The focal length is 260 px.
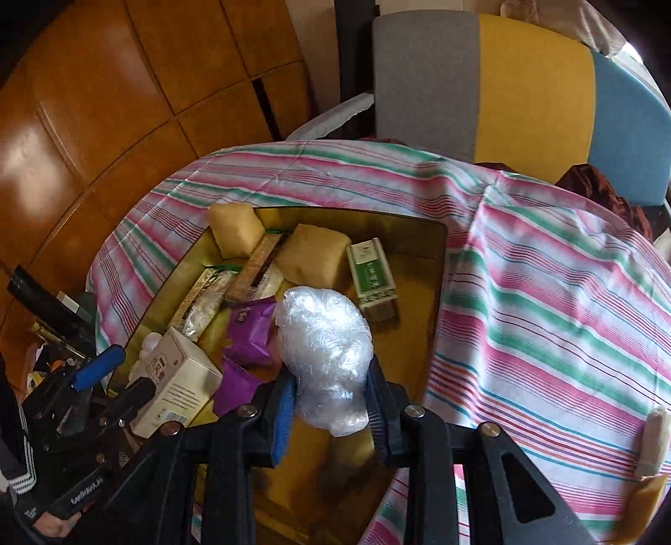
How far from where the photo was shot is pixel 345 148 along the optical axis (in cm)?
39.8

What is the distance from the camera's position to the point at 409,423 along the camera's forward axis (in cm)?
7.3

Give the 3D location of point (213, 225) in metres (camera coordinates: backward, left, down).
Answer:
(-0.280, 0.139, -0.081)

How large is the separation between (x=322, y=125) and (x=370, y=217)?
533mm

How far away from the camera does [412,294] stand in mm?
232

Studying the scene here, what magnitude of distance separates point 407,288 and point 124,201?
0.89m

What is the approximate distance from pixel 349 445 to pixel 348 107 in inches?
33.51

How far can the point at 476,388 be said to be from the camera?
158mm

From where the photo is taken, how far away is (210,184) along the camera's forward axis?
1.622 ft

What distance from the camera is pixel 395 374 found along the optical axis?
0.20 metres

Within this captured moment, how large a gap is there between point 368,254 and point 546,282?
0.639 feet

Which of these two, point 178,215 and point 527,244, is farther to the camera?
point 178,215

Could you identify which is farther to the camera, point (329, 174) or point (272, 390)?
point (329, 174)

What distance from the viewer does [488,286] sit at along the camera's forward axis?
200mm

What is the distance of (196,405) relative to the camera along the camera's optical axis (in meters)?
0.20

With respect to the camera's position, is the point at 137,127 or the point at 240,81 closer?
the point at 137,127

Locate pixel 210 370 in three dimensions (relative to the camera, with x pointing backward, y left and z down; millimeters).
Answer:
(-197, 102, 67)
